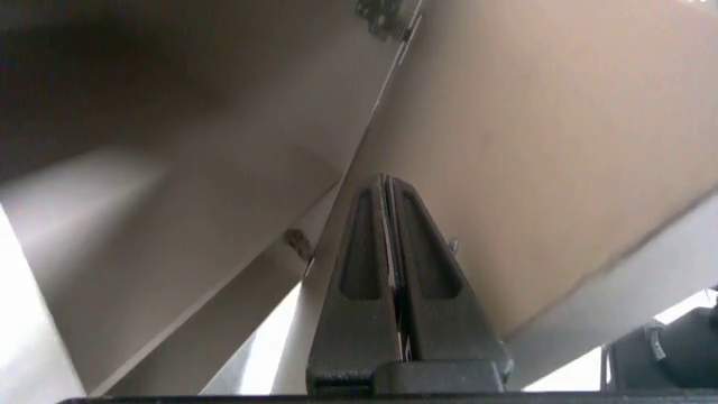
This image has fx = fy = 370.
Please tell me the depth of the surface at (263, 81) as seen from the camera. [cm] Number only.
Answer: 53.6
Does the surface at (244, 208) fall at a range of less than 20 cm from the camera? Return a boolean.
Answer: False
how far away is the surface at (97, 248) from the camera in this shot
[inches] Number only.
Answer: 14.1
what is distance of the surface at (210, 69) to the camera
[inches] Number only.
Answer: 22.3
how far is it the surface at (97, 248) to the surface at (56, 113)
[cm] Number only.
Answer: 22.3
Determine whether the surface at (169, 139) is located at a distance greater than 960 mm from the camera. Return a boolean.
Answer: False
